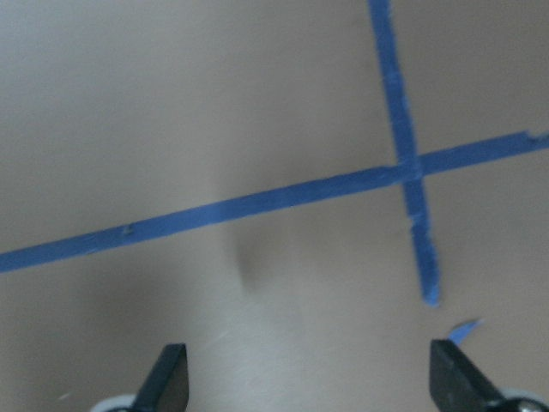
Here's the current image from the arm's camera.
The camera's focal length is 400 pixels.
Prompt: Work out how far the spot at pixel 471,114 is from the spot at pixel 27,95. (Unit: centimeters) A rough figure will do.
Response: The spot at pixel 27,95 lies at a distance from the spot at pixel 471,114 of about 22 cm.

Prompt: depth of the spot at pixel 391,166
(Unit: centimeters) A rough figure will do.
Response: From the lens, the spot at pixel 391,166 is about 18 cm away.

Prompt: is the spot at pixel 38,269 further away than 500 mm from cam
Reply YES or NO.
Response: NO

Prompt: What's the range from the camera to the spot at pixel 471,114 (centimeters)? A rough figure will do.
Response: Measured from the camera, the spot at pixel 471,114 is 18 cm away.

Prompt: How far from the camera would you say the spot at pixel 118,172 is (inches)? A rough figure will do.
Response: Along the camera's viewing axis, the spot at pixel 118,172 is 8 in out.

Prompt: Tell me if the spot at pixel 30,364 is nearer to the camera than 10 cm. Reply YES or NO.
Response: NO

